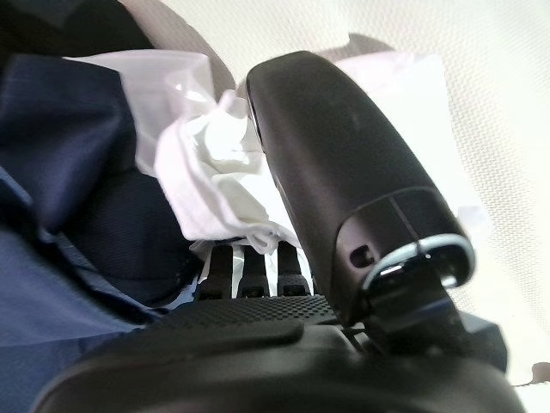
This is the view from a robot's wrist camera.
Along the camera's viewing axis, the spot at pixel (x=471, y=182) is 6.5 in out.
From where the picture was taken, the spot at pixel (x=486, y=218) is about 7.3 in away.
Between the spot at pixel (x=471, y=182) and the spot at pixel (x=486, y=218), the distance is 1.6 in.
